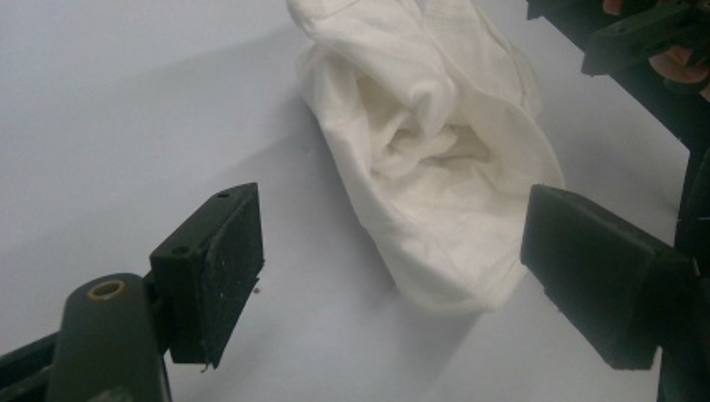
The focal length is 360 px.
depth excess of the surface at (x=640, y=91) over the surface at (x=377, y=170) = 11 inches
depth at the surface at (x=7, y=252) = 5 inches
the surface at (x=344, y=134) depth value = 5 inches
real distance the surface at (x=7, y=252) to the surface at (x=344, y=134) = 5 inches
the surface at (x=600, y=99) to the surface at (x=640, y=91) straight line = 4 inches
camera distance difference the surface at (x=600, y=99) vs the surface at (x=360, y=149) = 10 inches
the surface at (x=392, y=242) range from camera = 5 inches
